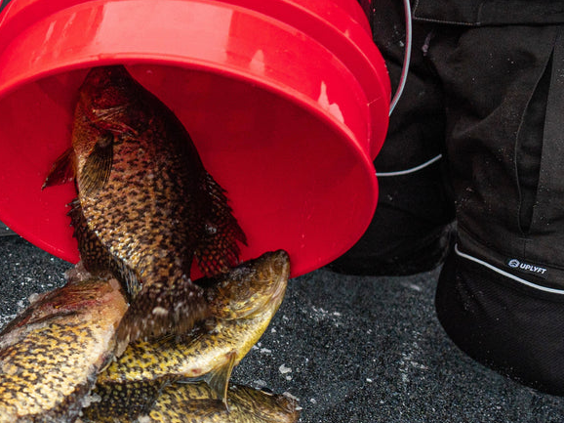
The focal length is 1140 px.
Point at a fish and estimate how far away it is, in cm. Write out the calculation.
Pixel: (143, 204)
Endpoints: (99, 67), (184, 331)
Apparent size = √((184 - 99)² + (331 - 67)²) = 277 px
Actual size ≈ 20.4 cm
Depth = focal length × actual size / apparent size = 1140 × 20.4 / 277 = 84.0 cm
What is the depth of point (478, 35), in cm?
97.5
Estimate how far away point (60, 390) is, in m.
0.754
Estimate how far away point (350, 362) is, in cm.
97.2
